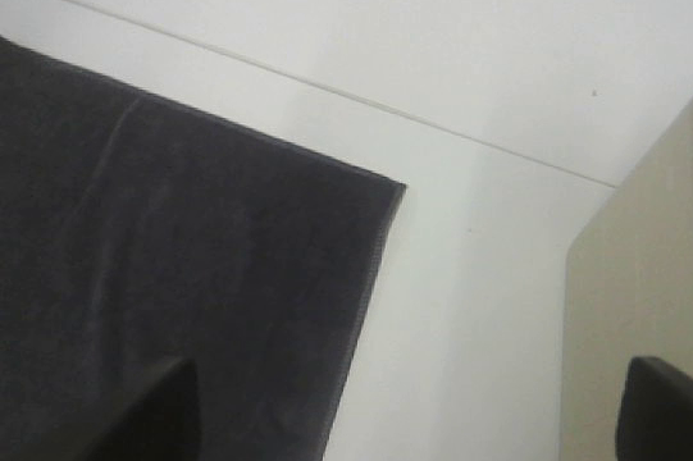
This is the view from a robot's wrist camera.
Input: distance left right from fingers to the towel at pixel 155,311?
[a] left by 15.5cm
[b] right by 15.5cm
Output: a
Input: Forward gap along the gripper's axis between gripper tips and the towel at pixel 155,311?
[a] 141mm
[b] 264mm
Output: b
